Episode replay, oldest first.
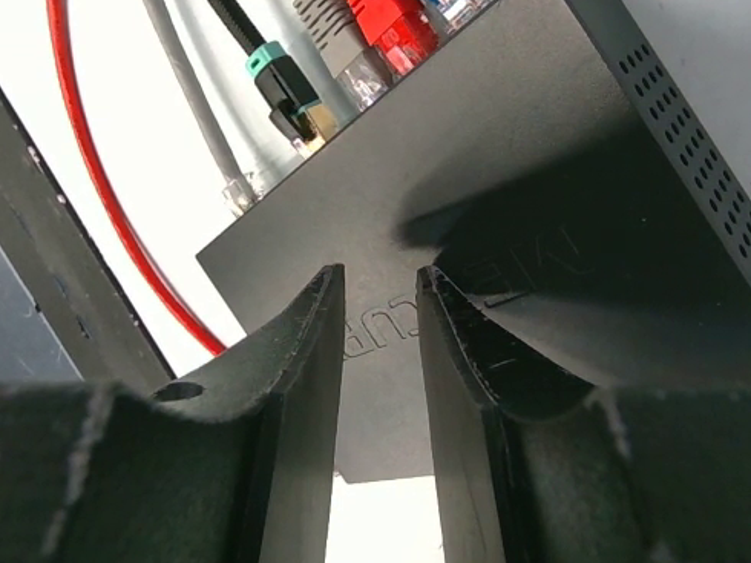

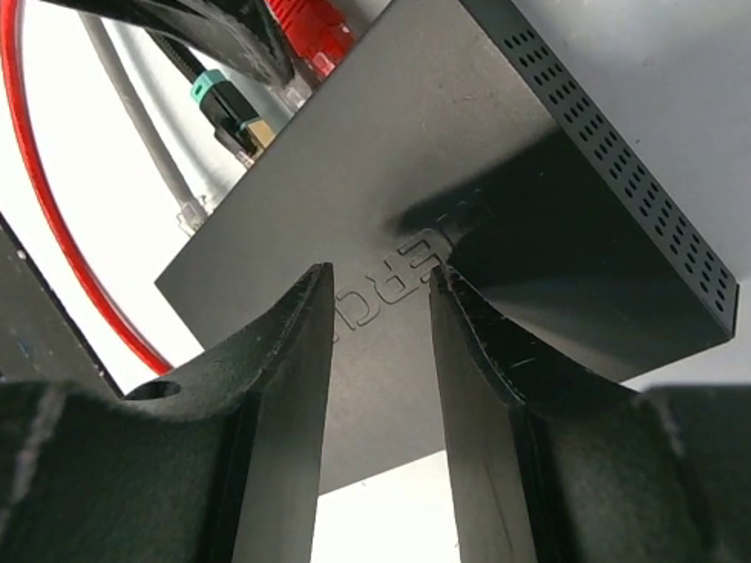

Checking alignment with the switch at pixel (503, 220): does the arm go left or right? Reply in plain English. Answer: Right, no doubt.
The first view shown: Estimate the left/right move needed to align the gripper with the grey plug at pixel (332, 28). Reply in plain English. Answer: Maybe 13 millimeters to the left.
